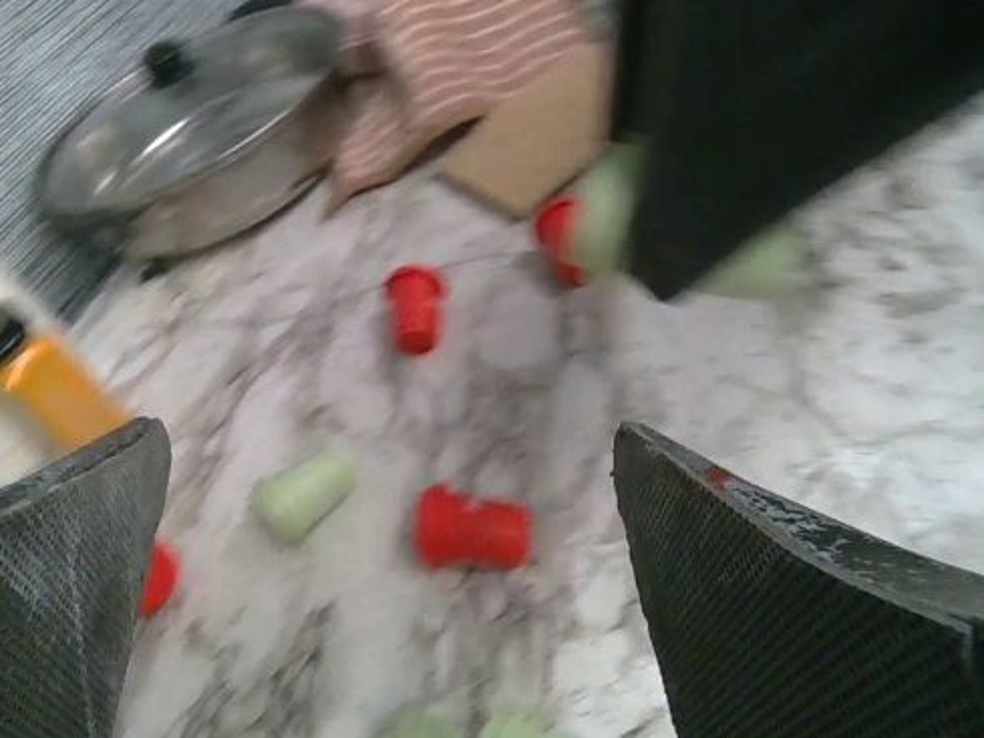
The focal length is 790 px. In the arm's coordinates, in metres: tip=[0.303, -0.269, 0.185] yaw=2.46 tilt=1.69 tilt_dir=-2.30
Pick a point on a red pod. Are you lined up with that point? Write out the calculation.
Red pod: pixel (469, 531)
Spot straight below the gripper: (556, 736)
Error right in the image ≈ -0.023 m
Error up in the image ≈ 0.082 m
Image right, in the arm's axes = (cos(yaw), sin(yaw)) = (cos(2.46), sin(2.46)) = (-0.777, 0.630)
Image up, in the arm's axes = (-sin(yaw), cos(yaw)) = (-0.630, -0.777)
Move = error right × image right + error up × image up = -0.023 × (-0.777, 0.630) + 0.082 × (-0.630, -0.777) = (-0.034, -0.078) m
New position = tip + move = (0.303, -0.269) + (-0.034, -0.078) = (0.269, -0.347) m
Length of the move = √((-0.034)² + (-0.078)²) = 0.085 m
Lined up (within 0.02 m)? 0.085 ≥ 0.02, so no
